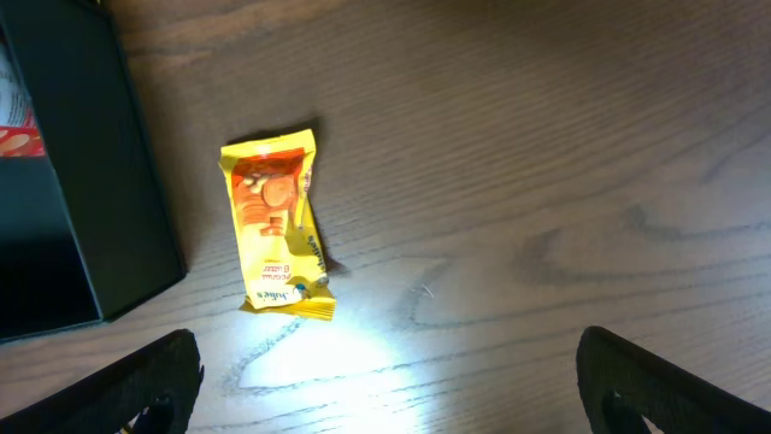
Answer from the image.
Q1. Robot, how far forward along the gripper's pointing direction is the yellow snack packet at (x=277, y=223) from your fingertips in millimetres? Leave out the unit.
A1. 141

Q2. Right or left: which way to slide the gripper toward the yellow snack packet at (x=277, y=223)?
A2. left

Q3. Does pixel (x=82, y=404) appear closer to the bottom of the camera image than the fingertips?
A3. yes

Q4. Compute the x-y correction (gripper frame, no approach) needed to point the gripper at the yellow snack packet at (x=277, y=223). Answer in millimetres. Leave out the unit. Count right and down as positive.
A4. [-64, 32]

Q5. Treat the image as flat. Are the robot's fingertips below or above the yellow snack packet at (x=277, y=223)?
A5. below

